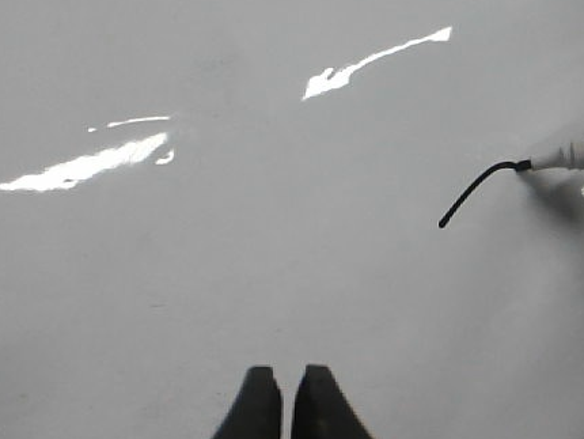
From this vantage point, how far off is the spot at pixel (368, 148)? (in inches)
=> 10.0 inches
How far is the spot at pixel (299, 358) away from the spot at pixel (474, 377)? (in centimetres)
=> 8.8 centimetres
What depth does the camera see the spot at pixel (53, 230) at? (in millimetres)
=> 197 millimetres
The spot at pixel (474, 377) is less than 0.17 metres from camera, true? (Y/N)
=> N
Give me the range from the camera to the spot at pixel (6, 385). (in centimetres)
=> 19.2 centimetres
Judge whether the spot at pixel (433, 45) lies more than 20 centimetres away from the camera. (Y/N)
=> Y
